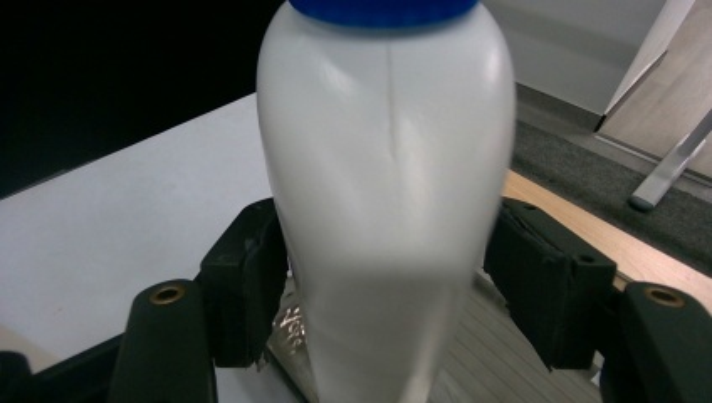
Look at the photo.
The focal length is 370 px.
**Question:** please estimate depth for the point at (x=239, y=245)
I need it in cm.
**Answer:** 7.5

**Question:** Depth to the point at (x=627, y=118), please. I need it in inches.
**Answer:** 57.8

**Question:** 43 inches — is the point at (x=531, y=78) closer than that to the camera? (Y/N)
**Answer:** N.

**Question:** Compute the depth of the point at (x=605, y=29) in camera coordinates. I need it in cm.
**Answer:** 123.6

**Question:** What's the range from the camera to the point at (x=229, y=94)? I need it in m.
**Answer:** 1.465

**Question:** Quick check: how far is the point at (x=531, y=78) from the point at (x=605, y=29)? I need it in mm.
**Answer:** 302

